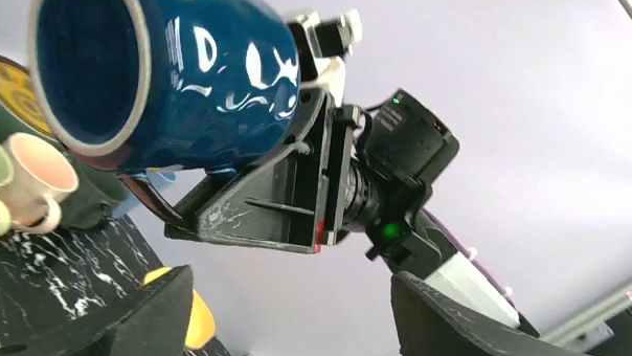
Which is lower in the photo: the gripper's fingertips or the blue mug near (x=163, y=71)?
the gripper's fingertips
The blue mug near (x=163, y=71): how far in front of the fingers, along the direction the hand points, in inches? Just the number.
1.8
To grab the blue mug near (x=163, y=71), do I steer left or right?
left
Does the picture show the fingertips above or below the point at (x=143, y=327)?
above
